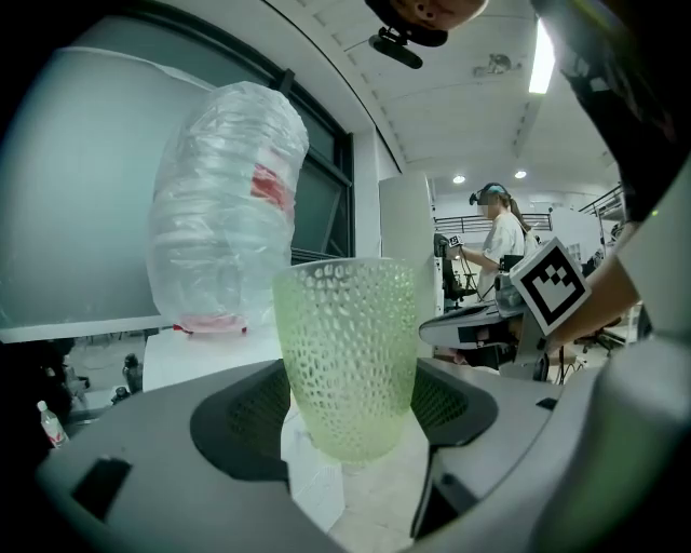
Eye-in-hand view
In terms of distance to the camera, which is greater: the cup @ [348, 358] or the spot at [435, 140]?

spot at [435, 140]

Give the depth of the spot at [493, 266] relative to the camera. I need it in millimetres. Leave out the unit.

772

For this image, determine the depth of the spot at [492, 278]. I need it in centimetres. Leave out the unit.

79

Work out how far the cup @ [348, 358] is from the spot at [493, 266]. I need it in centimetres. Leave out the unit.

112

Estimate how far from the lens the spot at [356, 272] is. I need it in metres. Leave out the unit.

0.07

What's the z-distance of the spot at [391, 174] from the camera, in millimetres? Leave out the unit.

1858

